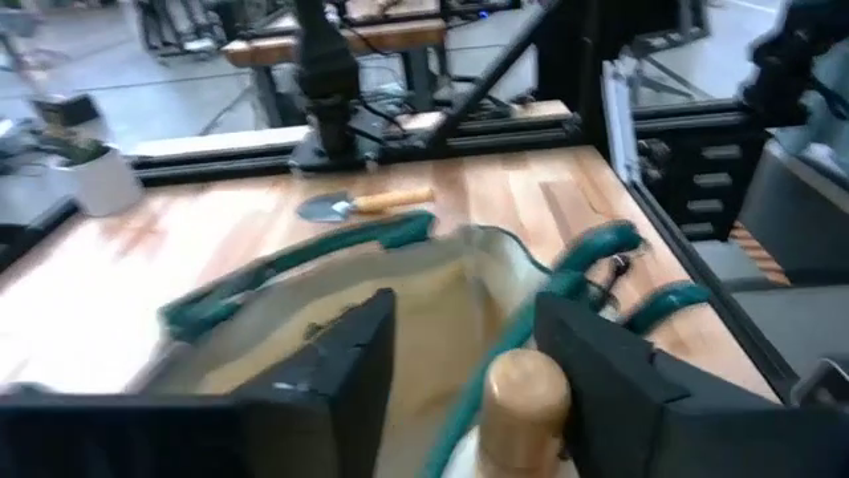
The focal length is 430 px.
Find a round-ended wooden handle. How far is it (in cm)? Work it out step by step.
Pixel: (525, 387)
Edge pixels: (482, 410), (564, 420)
Size in the image = sqrt((564 - 482)**2 + (420 - 410)**2) = 83 px
Actual size ~ 1.5 cm
Depth = focal length * actual size / size in the image = 430 * 1.5 / 83 = 7.8 cm
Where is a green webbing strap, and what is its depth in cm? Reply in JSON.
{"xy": [202, 310], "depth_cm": 18.0}
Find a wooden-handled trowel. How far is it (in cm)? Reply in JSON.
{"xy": [328, 207], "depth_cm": 53.1}
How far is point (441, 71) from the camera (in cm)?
288.7
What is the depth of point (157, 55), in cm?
496.8
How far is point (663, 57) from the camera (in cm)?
321.1
